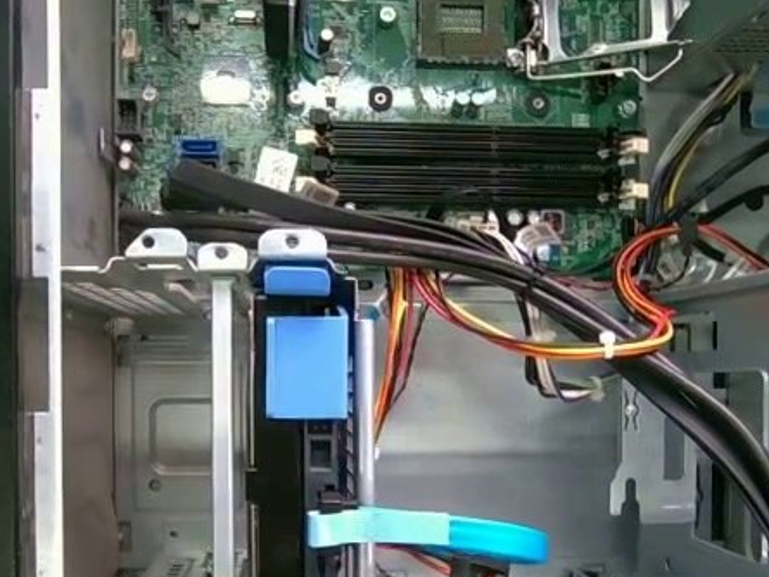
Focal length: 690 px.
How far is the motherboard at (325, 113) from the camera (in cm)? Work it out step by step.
Physical span: about 24.1 cm
Edges: (117, 110), (636, 118)
Span in the image = sqrt((636 - 117)^2 + (118 - 110)^2) = 519 px
Distance from the camera = focal length * physical span / span in the image = 690 * 24.1 / 519 = 32.0 cm
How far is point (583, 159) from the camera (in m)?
0.315
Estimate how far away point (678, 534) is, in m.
0.296
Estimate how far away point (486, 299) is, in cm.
33.5
